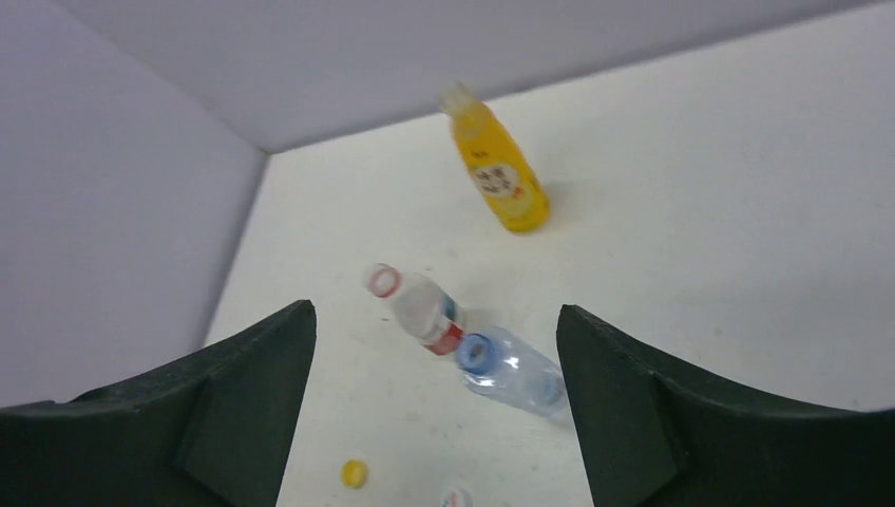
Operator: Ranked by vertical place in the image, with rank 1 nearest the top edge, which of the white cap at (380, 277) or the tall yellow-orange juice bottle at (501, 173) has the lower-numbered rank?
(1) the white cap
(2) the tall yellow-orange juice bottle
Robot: 2
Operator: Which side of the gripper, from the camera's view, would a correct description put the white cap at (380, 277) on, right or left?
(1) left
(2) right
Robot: 1
